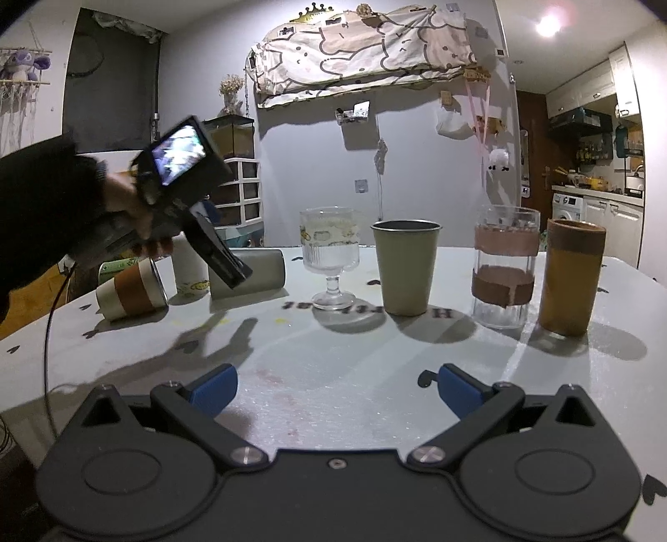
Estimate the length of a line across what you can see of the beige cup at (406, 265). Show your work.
Real span ~ 12.3 cm
Edge pixels: (406, 219), (406, 317)
Span in the image = 317 - 219 = 98 px
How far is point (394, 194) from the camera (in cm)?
122.2
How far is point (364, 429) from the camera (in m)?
0.194
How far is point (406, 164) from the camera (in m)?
1.166
